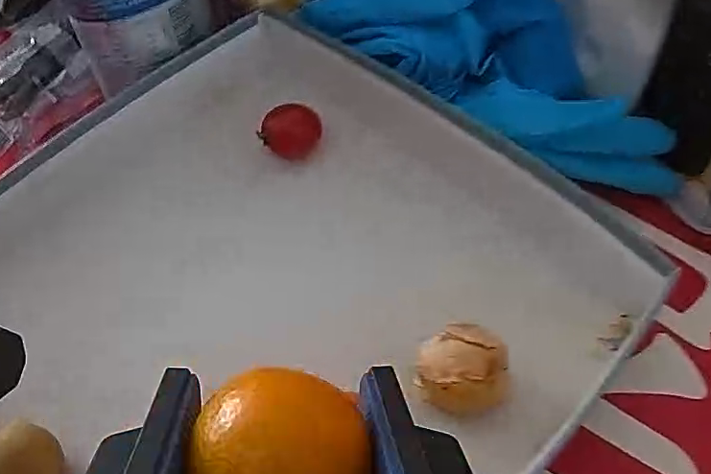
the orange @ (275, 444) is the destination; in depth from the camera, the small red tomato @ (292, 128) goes closer
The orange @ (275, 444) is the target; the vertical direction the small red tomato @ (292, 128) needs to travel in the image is down.
